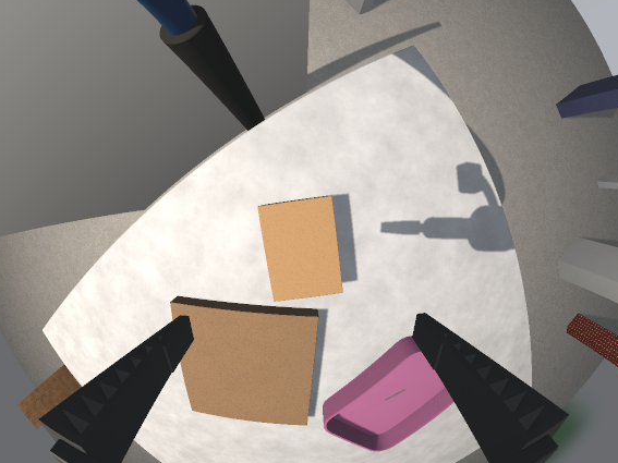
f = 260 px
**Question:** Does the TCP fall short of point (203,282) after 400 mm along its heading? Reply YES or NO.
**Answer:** NO.

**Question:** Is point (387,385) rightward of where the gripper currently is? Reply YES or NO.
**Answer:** YES.

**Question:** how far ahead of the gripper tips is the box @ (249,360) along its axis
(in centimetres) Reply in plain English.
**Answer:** The axial distance from the jaws to the box @ (249,360) is 23.3 cm.

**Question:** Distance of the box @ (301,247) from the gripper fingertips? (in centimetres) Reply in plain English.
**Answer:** The gap between the jaw tips and the box @ (301,247) is about 21.9 cm.

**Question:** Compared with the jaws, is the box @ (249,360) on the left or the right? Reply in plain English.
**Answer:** The box @ (249,360) is positioned to the gripper's left.

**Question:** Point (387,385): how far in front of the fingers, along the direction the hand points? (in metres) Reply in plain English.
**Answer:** The gripper's remaining advance to be level with point (387,385) is 0.253 m.

